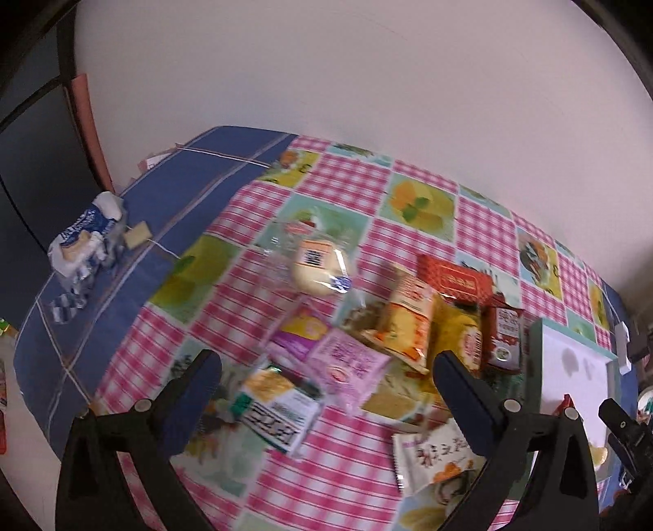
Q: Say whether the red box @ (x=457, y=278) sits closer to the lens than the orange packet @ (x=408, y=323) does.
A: no
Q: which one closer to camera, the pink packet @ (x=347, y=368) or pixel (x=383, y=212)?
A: That would be the pink packet @ (x=347, y=368).
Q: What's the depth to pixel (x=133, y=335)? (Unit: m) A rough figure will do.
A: Around 0.21 meters.
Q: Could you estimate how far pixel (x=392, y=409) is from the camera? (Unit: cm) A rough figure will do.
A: Roughly 20 centimeters.
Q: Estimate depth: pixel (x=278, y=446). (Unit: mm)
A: About 155 millimeters.
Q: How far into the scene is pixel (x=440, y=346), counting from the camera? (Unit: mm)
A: Around 208 millimeters.
